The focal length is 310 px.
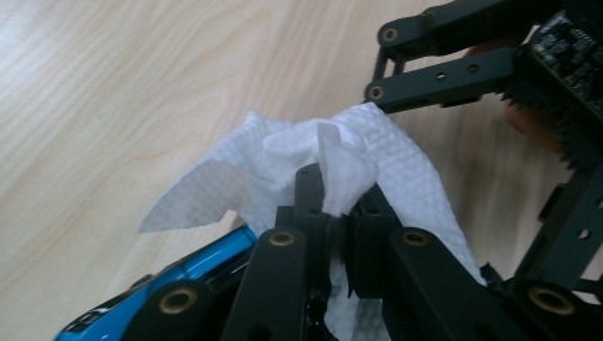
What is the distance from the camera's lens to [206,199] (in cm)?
9.6

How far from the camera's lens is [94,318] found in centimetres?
9.6

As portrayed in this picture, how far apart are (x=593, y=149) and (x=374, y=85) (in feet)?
0.230

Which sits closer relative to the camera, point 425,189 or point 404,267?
point 404,267

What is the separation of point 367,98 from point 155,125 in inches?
4.03

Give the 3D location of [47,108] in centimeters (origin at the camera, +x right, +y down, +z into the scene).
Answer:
(-12.2, -3.0, 14.7)

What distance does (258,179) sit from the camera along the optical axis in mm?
94

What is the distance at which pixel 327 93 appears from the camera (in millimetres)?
172

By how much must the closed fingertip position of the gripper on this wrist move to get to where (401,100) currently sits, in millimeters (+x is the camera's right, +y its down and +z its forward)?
(28, -34, 2)

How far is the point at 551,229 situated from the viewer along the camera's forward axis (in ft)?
0.310

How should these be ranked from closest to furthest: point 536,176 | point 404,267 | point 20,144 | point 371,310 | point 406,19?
point 404,267, point 371,310, point 406,19, point 20,144, point 536,176

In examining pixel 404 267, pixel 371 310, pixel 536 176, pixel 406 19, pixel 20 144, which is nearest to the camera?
pixel 404 267

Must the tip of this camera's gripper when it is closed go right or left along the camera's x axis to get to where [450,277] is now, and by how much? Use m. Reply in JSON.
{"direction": "right", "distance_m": 0.017}

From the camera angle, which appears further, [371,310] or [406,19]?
[406,19]

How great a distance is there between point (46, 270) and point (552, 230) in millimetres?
181

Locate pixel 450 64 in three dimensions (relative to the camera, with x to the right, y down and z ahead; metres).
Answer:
(0.052, -0.037, 0.107)

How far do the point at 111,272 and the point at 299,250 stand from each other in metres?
0.101

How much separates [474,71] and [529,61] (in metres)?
0.016

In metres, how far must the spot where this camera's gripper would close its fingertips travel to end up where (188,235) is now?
0.065

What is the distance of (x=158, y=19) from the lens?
177 millimetres

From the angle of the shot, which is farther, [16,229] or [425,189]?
[16,229]

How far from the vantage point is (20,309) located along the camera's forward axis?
11.6cm

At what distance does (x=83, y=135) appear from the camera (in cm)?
14.4

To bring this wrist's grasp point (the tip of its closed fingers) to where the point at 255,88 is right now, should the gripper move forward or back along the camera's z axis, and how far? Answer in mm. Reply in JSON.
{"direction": "forward", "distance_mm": 54}

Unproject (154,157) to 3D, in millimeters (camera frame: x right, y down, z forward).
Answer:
(-69, -6, 145)

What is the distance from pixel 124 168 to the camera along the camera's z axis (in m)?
0.141

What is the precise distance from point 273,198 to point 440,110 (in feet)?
0.424
